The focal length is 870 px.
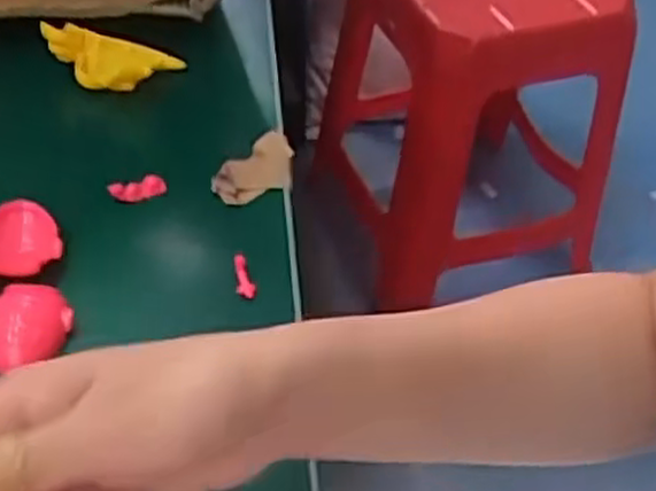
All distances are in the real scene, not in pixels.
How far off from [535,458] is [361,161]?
138.7 centimetres

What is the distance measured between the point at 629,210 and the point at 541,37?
78.5 cm

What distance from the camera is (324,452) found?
1.038 feet

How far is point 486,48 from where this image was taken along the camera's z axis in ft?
3.69

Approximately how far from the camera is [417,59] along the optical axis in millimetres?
1127

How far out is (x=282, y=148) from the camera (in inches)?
18.60

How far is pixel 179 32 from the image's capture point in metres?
0.52

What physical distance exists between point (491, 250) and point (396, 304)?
0.17 metres

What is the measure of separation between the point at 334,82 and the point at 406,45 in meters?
0.49

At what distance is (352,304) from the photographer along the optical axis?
4.416 ft

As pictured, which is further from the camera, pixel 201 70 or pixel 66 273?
pixel 201 70

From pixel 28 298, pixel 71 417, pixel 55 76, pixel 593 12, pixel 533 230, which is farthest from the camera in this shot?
pixel 533 230

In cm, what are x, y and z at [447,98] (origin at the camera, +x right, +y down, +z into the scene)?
(15.8, -19.4, 116.1)

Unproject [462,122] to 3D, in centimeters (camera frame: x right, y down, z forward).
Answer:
(18.2, -16.7, 119.1)

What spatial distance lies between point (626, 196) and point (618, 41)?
59.8 centimetres

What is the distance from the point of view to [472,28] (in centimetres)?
109.1

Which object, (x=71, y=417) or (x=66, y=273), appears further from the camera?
(x=66, y=273)

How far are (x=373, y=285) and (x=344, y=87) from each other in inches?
17.30

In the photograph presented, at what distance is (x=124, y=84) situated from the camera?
48.6 centimetres

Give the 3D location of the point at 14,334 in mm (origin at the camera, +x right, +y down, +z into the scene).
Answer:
(-135, 38, 371)

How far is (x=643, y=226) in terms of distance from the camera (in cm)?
184.4

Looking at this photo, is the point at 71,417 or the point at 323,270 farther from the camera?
the point at 323,270

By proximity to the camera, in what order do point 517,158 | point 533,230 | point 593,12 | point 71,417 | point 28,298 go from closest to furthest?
point 71,417, point 28,298, point 593,12, point 533,230, point 517,158
